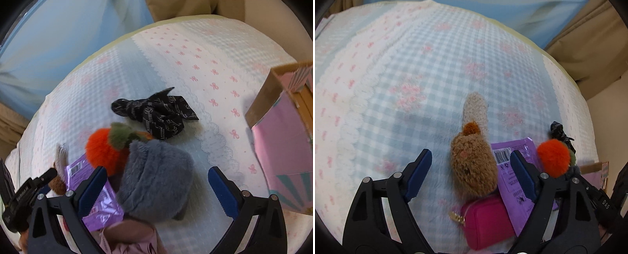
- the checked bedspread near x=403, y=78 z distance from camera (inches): 5.7
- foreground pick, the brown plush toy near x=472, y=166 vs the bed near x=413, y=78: brown plush toy
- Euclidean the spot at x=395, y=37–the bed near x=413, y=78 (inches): 5.0
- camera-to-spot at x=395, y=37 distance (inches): 6.3
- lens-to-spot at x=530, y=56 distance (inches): 12.7
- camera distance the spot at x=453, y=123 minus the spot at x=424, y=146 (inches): 0.9
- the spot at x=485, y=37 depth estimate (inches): 10.2
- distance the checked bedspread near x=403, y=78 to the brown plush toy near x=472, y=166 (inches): 5.8
